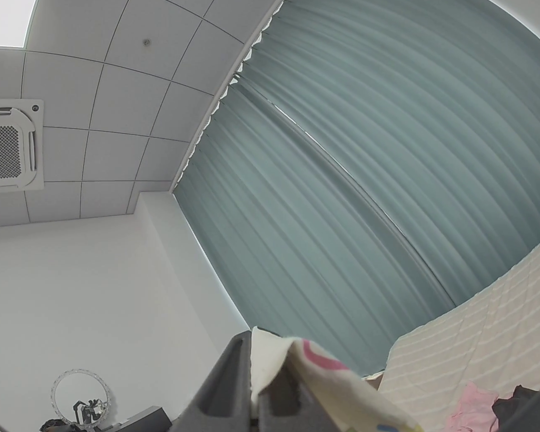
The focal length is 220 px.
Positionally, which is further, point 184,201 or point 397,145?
point 184,201

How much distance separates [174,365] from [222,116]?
2.528 meters

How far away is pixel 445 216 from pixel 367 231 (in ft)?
1.642

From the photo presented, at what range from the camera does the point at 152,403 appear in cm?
130.9

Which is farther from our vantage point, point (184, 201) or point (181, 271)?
point (184, 201)

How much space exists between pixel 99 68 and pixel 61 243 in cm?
181.6

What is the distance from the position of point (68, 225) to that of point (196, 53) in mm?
2311

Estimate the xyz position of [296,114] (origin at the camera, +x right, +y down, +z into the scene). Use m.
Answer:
(0.216, -0.795, 1.617)

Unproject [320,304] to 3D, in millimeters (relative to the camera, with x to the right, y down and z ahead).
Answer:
(413, 707, 1649)

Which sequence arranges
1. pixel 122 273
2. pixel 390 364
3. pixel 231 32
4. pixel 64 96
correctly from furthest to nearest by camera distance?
pixel 122 273, pixel 231 32, pixel 64 96, pixel 390 364

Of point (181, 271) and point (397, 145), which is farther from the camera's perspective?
point (181, 271)

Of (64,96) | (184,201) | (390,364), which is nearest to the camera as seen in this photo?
(390,364)

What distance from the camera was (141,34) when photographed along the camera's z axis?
114.3 cm

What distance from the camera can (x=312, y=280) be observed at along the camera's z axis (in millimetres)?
1675

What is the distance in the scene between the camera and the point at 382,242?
1334 mm

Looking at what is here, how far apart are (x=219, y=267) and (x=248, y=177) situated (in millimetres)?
1038

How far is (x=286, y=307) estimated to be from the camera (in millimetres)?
1831

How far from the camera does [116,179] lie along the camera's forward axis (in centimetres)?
201.9

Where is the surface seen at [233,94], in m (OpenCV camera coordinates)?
(-0.349, -1.218, 1.976)

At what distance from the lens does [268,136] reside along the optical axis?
5.847ft

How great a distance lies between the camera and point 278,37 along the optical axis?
5.294 feet

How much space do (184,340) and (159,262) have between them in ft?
2.907

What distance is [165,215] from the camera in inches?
94.50
